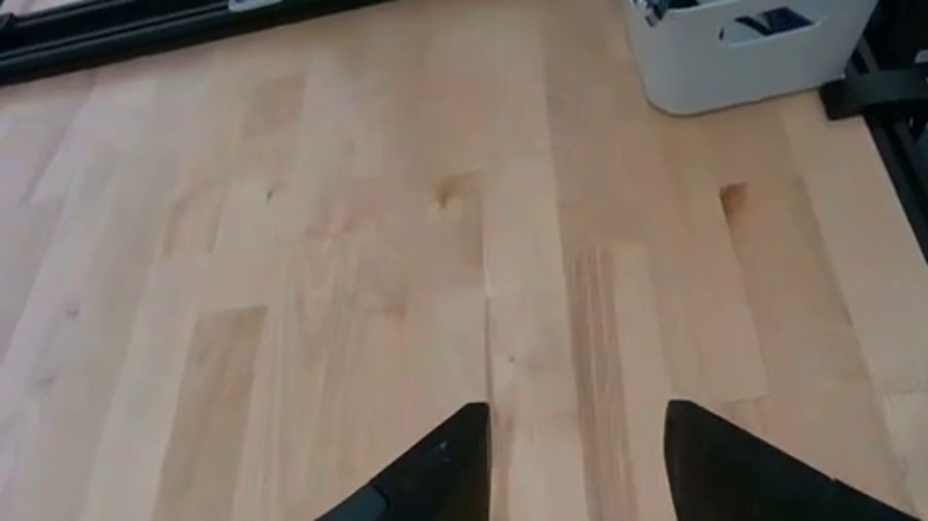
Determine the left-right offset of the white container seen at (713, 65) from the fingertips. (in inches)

3.9 to the right

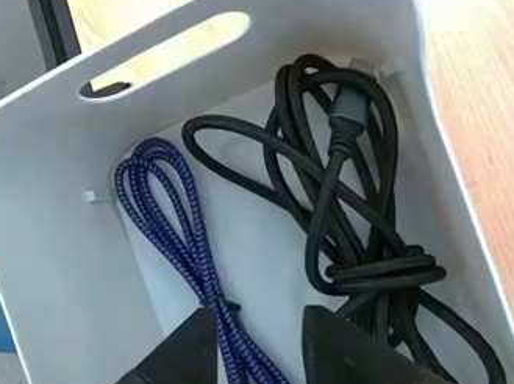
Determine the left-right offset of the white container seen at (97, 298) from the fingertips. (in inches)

2.1 to the left

